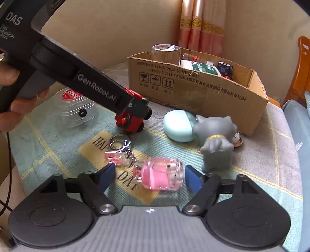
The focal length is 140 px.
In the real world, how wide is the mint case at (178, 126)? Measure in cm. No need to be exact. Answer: The mint case at (178, 126): about 4 centimeters.
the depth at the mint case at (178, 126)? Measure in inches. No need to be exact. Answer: Roughly 7 inches from the viewpoint.
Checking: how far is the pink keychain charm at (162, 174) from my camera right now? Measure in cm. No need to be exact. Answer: Estimated at 12 centimeters.
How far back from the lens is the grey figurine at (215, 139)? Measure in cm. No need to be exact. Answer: Estimated at 14 centimeters.
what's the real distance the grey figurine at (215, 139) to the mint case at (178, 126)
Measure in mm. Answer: Straight line: 60 millimeters.
